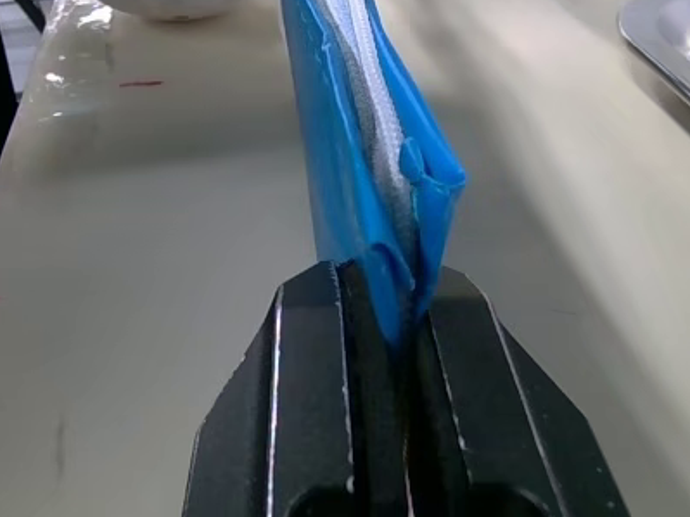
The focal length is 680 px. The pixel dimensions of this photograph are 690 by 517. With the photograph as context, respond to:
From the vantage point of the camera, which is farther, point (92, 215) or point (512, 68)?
point (512, 68)

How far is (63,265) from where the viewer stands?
7.00 inches

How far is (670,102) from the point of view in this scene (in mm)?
230

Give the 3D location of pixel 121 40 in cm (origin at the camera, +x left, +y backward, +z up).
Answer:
(9.5, -27.9, 9.2)

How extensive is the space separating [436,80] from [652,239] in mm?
97

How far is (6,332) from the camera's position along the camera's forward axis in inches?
6.33

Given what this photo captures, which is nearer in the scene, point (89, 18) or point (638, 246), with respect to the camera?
point (638, 246)

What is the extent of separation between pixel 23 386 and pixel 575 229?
141mm

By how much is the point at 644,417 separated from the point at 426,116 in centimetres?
8.8

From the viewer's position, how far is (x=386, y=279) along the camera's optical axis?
7.7cm

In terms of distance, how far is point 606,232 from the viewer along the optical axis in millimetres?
181

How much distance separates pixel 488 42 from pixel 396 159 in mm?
198

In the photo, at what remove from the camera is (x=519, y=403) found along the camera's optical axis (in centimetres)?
6.7

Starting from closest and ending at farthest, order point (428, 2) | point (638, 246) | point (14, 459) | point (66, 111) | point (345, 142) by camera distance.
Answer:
point (345, 142) → point (14, 459) → point (638, 246) → point (66, 111) → point (428, 2)

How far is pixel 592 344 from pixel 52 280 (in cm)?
13.3

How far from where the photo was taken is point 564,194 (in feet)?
0.631

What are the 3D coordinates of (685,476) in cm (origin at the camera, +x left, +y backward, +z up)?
(-6.4, -13.3, -4.1)

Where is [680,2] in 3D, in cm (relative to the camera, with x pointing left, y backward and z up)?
(-11.5, -23.6, 8.8)

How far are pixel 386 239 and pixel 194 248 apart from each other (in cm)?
11.3

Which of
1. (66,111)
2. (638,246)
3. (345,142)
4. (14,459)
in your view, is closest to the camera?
(345,142)

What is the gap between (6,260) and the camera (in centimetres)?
18.0

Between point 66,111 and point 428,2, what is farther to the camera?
point 428,2

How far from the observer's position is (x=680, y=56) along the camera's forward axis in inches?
8.41
